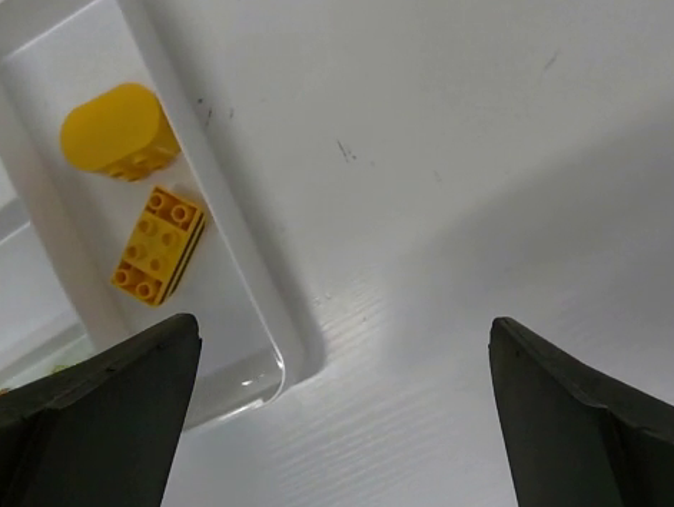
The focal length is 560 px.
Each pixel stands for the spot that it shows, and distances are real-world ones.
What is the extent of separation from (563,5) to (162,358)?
281 mm

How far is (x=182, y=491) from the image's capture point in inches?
13.25

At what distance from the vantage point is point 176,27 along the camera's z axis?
342 millimetres

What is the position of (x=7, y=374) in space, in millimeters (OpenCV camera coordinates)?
(-206, 76, 358)

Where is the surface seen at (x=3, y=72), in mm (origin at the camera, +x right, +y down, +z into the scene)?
(-212, -115, 364)

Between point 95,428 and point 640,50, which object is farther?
point 640,50

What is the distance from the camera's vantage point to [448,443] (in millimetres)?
304

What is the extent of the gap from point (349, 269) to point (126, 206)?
0.467 ft

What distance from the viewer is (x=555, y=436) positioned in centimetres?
9.6

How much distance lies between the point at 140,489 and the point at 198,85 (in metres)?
0.271

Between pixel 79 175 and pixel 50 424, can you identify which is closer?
pixel 50 424

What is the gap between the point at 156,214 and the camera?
1.056 feet

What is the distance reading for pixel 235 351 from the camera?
0.329m

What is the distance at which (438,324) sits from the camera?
30.7cm

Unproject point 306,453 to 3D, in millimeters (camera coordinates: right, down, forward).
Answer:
(-17, 114, 321)

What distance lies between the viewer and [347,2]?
0.320 m

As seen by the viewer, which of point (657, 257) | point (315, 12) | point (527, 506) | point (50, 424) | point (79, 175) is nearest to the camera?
point (50, 424)

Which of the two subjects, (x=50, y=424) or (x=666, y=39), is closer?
(x=50, y=424)

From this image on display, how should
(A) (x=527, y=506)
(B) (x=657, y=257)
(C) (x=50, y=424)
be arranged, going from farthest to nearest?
(B) (x=657, y=257), (A) (x=527, y=506), (C) (x=50, y=424)

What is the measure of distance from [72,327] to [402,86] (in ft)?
0.803

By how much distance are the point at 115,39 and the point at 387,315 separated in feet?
0.775

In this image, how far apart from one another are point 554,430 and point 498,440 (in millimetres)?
220

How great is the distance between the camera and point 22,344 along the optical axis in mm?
357
